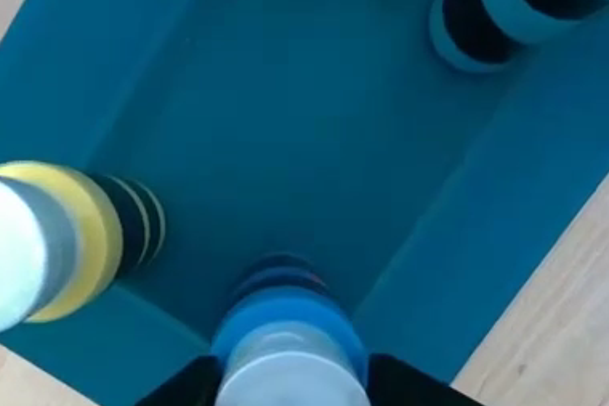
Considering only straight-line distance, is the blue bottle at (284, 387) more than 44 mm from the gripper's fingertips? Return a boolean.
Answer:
False
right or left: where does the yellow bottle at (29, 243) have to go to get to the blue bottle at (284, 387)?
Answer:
Right
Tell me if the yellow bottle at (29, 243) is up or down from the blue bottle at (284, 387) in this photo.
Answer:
Up
